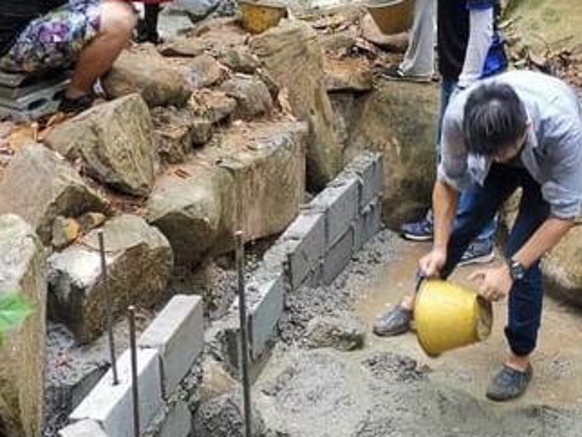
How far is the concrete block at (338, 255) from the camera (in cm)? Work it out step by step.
Edge pixels: (353, 225), (317, 285)
Physical size ≈ 39.3 cm
Size in the image = sqrt((353 - 317)^2 + (285 - 225)^2) = 70 px
Focal length ≈ 960 px
Depth = focal length * physical size / size in the image = 960 * 39.3 / 70 = 539.0 cm
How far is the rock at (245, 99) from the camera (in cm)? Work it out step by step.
Edge pixels: (237, 73), (259, 118)
Physical size ≈ 27.5 cm
Size in the image = sqrt((259 - 237)^2 + (118 - 73)^2) = 50 px
Depth = focal length * physical size / size in the image = 960 * 27.5 / 50 = 528.0 cm
